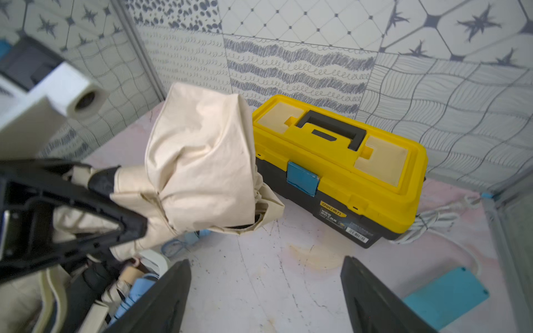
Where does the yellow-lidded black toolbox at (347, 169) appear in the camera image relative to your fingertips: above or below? The yellow-lidded black toolbox at (347, 169) appears above the fingertips in the camera image.
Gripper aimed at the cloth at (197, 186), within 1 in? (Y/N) N.
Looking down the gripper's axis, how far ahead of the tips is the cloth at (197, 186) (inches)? Around 2.0 in to go.
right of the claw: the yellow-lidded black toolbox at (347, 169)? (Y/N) Y.
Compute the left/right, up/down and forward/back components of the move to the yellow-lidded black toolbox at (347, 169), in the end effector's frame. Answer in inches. It's 5.4 in to the right, 2.4 in down and 8.5 in forward.
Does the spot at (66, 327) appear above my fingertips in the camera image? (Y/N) N.
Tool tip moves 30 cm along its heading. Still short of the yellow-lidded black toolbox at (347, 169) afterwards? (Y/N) N.
